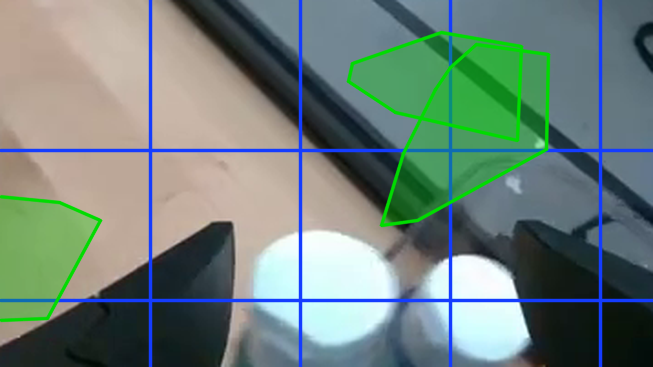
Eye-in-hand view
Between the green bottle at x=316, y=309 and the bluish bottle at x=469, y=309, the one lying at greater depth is the bluish bottle.
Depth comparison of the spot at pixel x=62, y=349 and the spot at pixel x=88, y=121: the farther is the spot at pixel x=88, y=121.
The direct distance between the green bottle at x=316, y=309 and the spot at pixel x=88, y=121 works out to 8 inches.
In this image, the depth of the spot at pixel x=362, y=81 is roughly 61 inches.
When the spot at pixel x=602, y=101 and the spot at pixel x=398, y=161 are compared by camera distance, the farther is the spot at pixel x=602, y=101.
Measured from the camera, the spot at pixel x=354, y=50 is 63 inches away.
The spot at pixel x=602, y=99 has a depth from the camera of 68 inches.
